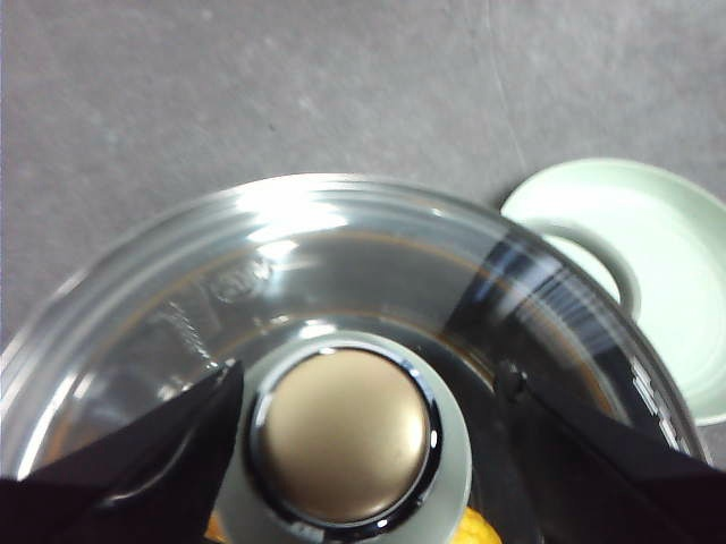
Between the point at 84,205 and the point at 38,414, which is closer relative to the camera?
the point at 38,414

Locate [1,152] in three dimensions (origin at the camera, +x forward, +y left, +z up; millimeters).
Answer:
(392, 281, 92)

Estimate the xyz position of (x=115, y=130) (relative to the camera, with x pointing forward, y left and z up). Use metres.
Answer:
(0.409, 0.202, 0.112)

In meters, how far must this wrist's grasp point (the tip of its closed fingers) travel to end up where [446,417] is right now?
0.024

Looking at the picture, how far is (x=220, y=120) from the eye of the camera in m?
0.421

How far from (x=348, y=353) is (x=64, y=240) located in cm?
31.0

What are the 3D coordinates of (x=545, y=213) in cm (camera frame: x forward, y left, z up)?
(39.2, -13.2, 4.5)

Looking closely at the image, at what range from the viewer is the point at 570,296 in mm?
217

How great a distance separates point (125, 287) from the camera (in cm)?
20.2

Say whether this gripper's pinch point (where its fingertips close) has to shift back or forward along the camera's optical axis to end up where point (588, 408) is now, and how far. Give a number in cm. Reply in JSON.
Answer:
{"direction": "back", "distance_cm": 3.0}

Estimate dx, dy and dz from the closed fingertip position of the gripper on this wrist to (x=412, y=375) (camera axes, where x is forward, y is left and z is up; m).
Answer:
(-0.004, -0.010, 0.001)

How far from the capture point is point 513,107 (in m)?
0.453

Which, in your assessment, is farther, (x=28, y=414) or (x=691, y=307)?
(x=691, y=307)

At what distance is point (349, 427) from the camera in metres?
0.119

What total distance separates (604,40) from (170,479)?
1.835ft

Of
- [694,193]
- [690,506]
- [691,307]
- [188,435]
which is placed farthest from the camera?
[694,193]

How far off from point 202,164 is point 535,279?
28.0cm

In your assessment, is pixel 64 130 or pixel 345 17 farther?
pixel 345 17

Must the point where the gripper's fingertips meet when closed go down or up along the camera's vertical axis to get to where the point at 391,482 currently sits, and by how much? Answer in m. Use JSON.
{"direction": "down", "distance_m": 0.019}

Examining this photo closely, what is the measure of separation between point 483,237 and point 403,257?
37 millimetres

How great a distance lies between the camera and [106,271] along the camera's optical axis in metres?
0.199

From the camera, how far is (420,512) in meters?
0.126

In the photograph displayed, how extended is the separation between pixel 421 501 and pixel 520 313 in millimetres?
129

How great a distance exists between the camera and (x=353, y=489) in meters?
0.112

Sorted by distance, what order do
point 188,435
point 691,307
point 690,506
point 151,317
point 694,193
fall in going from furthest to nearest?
point 694,193, point 691,307, point 151,317, point 188,435, point 690,506

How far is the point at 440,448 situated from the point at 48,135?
413mm

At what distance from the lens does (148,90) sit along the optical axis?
0.432 metres
